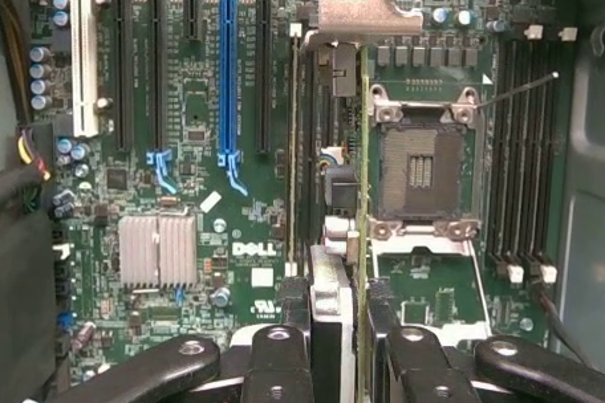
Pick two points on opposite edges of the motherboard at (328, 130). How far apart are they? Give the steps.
Actual size ≈ 30.5 cm
Edge pixels: (55, 150), (566, 113)
Size in pixels = √((566 − 55)² + (150 − 113)²) = 512 px
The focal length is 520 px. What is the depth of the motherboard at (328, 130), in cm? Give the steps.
Distance = focal length × actual size / size in pixels = 520 × 30.5 / 512 = 31.0 cm
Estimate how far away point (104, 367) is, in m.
0.321
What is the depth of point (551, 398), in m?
0.093
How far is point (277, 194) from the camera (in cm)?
31.5
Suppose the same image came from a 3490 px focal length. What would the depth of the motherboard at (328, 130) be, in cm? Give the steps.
Distance = focal length × actual size / size in pixels = 3490 × 30.5 / 512 = 207.9 cm
